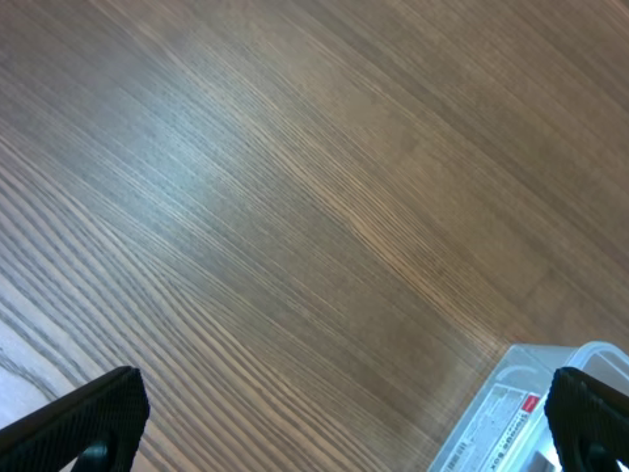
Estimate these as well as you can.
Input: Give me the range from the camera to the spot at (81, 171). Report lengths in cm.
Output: 32.9
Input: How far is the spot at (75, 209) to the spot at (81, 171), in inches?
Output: 1.1
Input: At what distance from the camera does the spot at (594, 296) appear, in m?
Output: 0.363
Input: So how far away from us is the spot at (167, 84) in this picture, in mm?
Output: 346
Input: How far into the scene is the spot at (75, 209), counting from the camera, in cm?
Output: 32.5
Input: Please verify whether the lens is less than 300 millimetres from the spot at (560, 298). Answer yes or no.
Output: No.
